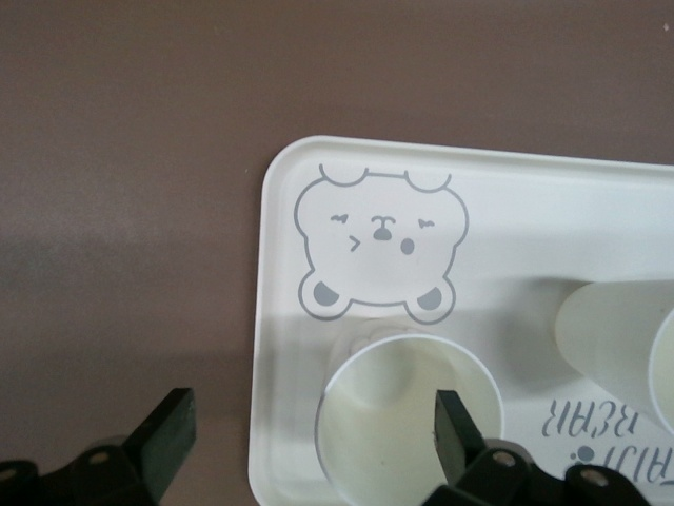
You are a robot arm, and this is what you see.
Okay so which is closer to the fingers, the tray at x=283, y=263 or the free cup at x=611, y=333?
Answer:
tray
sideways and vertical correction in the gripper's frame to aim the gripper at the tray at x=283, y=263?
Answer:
left by 22 mm and up by 53 mm
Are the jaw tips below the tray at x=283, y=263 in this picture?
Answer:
yes
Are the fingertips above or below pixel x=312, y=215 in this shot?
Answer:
below
